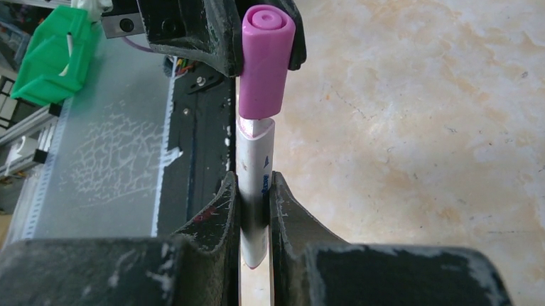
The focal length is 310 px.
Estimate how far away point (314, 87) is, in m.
0.354
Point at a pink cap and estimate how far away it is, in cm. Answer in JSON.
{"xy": [268, 25], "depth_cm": 6.9}
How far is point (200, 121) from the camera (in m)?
0.436
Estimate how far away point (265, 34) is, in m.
0.068
